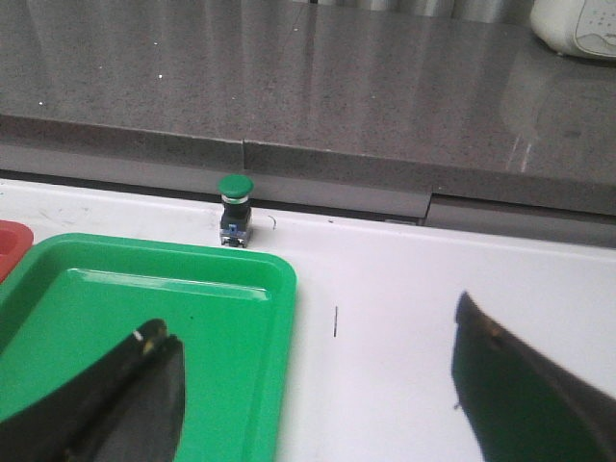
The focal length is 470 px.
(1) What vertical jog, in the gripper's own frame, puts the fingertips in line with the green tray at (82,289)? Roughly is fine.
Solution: 16 cm down
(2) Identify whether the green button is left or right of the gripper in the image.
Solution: left
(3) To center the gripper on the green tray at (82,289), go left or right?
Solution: left
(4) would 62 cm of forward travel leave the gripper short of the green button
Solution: no
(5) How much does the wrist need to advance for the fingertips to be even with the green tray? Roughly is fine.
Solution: ~31 cm
